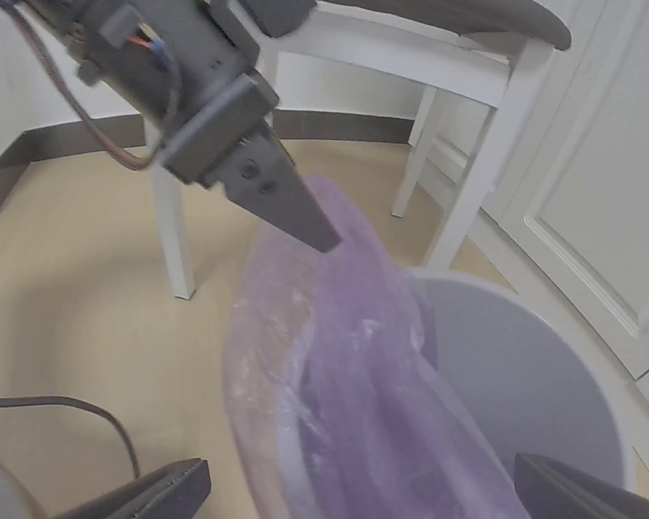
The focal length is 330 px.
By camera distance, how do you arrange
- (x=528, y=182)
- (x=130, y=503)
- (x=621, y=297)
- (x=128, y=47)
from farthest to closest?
(x=528, y=182), (x=621, y=297), (x=128, y=47), (x=130, y=503)

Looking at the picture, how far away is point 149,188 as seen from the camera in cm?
70.8

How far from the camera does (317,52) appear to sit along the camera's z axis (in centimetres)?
25.9

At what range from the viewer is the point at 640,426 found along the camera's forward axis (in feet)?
1.154

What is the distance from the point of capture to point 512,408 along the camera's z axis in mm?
242

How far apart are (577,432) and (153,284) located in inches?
22.19

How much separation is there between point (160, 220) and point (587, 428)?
485 millimetres

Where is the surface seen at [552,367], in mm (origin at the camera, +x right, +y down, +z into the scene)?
(177, 81, 213)

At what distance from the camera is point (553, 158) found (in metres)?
0.501

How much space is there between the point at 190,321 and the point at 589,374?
1.547 ft

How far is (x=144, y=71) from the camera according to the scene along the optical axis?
0.380 feet

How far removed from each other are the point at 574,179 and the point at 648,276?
0.662 feet

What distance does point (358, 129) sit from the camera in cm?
106.0

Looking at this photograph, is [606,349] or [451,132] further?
[451,132]

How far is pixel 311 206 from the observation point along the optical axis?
148mm

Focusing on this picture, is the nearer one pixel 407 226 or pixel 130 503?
pixel 130 503

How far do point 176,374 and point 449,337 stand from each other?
0.334 meters

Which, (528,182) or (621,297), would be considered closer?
(621,297)

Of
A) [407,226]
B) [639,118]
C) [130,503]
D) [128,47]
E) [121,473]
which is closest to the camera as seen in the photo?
[130,503]

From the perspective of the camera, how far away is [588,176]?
1.450ft

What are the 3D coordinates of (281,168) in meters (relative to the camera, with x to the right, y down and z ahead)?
(-0.017, -0.036, 0.129)

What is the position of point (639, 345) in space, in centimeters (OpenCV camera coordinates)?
(48.4, 12.0, 36.6)

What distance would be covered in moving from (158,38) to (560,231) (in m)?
0.622
